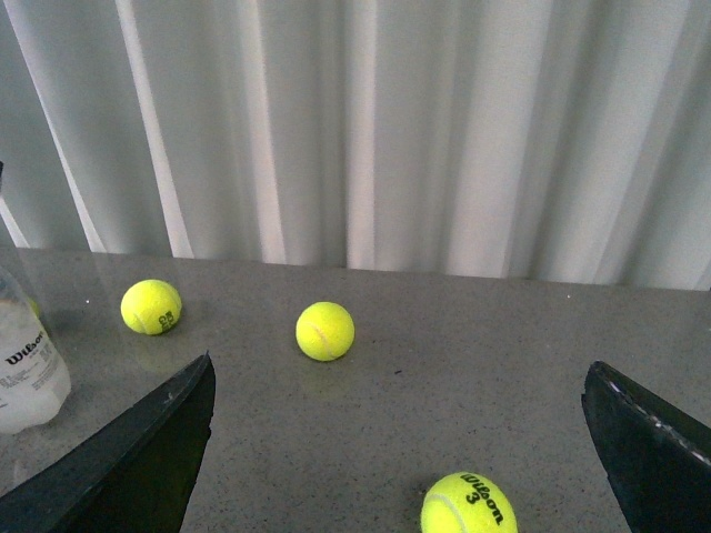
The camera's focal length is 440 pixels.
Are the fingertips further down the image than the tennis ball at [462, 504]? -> no
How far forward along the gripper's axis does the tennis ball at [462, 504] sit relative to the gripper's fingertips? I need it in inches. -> 4.2
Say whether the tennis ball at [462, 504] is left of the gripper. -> no
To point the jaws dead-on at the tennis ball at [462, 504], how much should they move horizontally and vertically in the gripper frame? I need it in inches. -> right: 2.6, then down: 8.7
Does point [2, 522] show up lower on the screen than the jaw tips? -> yes
